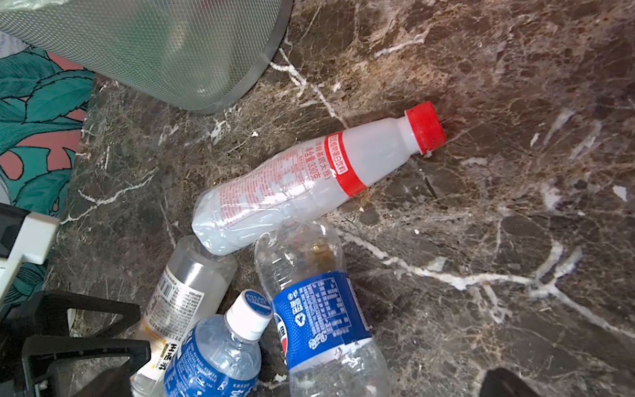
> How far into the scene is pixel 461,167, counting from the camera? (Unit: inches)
9.6 inches
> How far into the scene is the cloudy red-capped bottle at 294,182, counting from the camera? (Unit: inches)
10.0 inches
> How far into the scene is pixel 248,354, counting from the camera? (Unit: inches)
10.6 inches
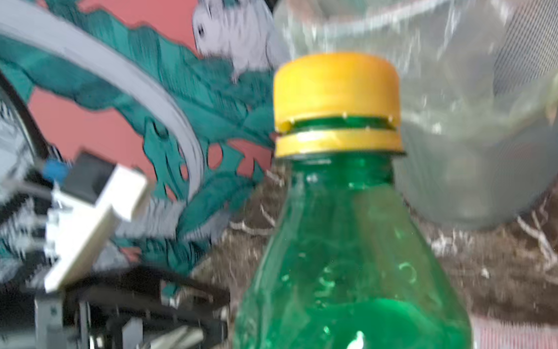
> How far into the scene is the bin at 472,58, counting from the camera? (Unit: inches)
7.9 inches
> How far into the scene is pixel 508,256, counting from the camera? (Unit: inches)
13.0 inches
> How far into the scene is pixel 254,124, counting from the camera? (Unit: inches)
29.2 inches
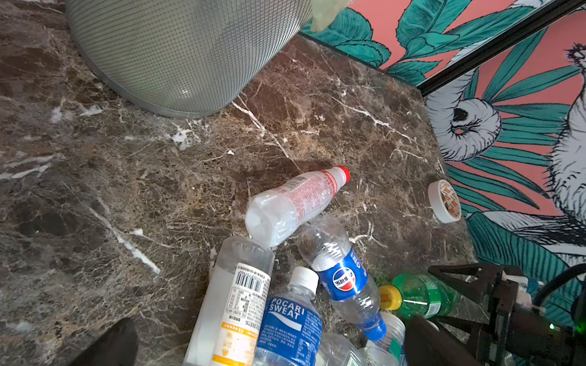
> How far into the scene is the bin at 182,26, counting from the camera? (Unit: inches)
7.7 inches
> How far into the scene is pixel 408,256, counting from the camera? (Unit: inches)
20.8 inches
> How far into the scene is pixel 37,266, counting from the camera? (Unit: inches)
7.9 inches
